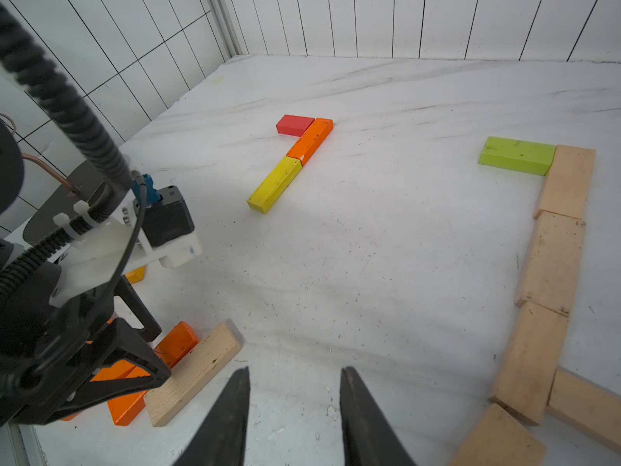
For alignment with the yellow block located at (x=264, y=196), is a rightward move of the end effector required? no
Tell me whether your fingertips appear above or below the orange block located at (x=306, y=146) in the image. below
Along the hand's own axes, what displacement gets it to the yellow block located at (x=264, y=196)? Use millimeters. left 41 mm; down 25 mm; forward 260 mm
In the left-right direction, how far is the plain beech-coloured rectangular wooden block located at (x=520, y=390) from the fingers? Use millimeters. right 147 mm
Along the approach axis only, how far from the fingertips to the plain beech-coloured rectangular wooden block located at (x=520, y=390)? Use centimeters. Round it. 5 cm
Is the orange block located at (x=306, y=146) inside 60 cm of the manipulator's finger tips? yes
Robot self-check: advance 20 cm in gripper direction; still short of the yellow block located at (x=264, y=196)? yes
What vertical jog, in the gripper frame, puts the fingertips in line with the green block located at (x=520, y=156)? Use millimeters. up 32 mm
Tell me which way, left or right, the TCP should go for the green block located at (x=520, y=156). right
